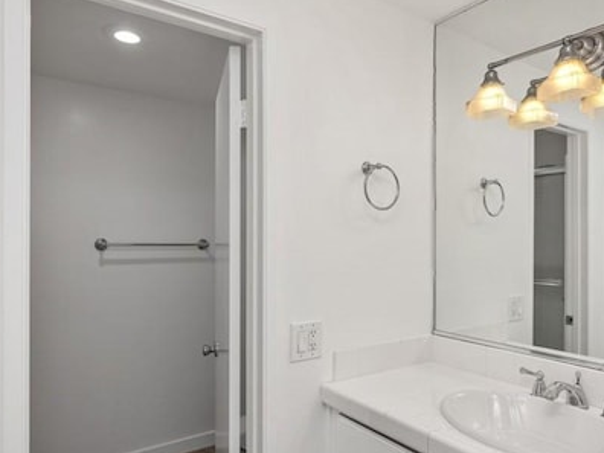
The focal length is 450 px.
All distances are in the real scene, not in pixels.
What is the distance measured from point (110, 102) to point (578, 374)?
8.64 feet

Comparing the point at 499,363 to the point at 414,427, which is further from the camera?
the point at 499,363

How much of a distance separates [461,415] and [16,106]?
4.81ft

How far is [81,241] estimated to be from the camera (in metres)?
2.58

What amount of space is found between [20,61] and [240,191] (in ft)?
2.28

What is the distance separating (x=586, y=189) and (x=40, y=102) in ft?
8.47

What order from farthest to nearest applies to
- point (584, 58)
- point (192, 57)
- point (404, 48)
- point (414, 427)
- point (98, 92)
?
point (98, 92)
point (192, 57)
point (404, 48)
point (584, 58)
point (414, 427)

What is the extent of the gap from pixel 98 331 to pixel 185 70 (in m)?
1.53

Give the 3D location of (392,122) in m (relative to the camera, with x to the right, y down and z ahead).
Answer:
(0.36, -0.40, 1.77)

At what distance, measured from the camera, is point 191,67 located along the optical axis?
237cm

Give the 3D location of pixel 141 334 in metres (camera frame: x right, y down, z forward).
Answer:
(-0.97, 0.66, 2.73)

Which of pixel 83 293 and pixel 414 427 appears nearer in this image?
pixel 414 427

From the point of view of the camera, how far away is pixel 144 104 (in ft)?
9.17

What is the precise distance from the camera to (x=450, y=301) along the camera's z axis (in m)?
1.83

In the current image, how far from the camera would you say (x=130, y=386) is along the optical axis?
106 inches

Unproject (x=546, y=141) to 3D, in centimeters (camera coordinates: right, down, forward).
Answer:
(86, -30, 157)

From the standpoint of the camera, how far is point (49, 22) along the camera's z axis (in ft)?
6.25

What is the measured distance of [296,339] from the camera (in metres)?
1.49

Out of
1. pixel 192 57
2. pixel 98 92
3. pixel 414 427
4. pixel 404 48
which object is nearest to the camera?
pixel 414 427

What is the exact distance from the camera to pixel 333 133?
1598 mm

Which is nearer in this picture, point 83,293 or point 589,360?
point 589,360

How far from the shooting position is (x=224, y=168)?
173 centimetres

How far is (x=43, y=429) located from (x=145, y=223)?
125 cm
